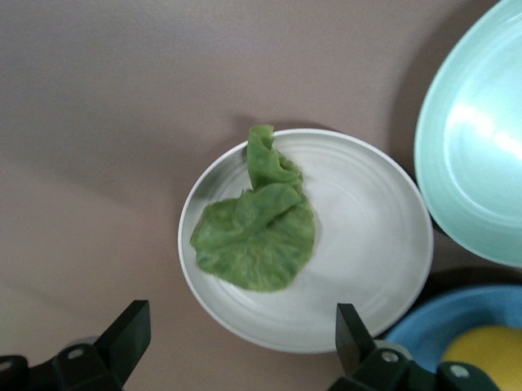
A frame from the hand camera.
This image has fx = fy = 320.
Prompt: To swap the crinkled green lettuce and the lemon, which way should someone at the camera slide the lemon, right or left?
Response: Left.

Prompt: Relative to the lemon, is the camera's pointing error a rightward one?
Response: No.

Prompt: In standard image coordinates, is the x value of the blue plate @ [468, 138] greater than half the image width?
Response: Yes.

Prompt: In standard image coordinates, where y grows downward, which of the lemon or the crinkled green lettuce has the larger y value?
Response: The lemon.

